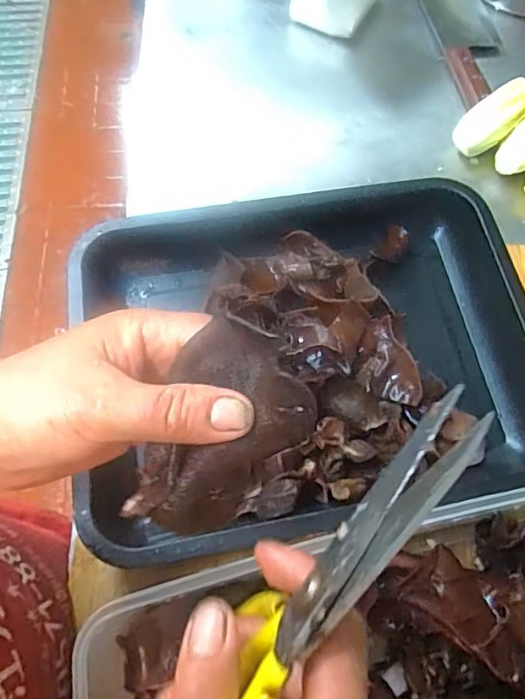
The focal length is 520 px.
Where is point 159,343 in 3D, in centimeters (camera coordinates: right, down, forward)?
(-4.3, -0.4, 22.3)

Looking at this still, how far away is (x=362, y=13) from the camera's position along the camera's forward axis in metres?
0.620

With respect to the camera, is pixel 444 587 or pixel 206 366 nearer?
pixel 206 366

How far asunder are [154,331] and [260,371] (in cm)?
4.8

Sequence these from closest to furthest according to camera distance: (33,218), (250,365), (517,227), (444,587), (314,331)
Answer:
(250,365), (444,587), (314,331), (517,227), (33,218)

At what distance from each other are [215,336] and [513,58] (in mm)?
765

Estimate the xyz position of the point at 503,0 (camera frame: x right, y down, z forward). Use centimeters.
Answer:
(32.8, -47.5, 66.3)

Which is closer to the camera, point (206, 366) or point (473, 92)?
point (206, 366)

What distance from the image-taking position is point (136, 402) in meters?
0.200

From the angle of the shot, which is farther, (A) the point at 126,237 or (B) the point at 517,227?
(B) the point at 517,227

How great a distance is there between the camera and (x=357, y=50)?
62.6 centimetres

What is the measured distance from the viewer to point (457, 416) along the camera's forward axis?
413mm

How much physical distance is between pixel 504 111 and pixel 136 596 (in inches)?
21.86

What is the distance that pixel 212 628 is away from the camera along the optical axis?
0.645 feet

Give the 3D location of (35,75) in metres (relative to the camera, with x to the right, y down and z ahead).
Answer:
(-0.719, -0.874, 1.635)

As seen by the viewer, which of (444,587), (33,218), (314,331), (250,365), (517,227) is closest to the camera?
(250,365)

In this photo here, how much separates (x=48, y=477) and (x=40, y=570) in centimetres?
16.2

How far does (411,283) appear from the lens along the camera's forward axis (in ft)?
1.503

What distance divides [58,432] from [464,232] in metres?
0.388

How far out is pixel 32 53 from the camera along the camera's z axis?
168.5 centimetres

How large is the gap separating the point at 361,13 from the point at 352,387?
1.641 ft

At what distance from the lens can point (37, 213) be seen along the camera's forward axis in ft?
4.743

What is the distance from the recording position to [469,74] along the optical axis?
586mm
